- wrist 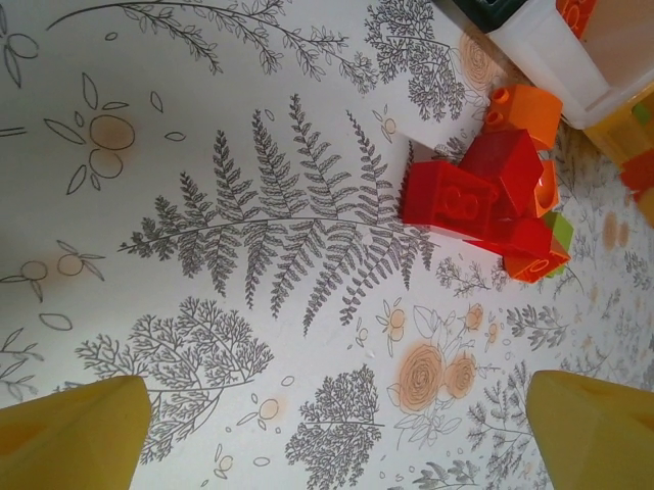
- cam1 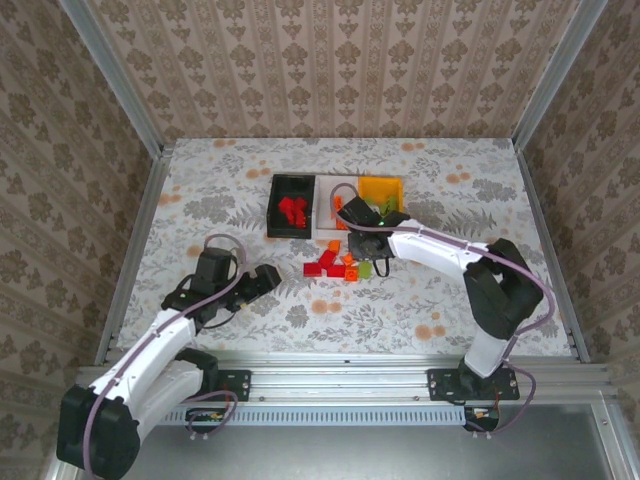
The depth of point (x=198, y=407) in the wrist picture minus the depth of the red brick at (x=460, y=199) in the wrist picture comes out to -5.2 centimeters.
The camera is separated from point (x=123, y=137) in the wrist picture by 12.8 centimeters.
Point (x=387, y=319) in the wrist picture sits 20.8 centimeters from the camera.
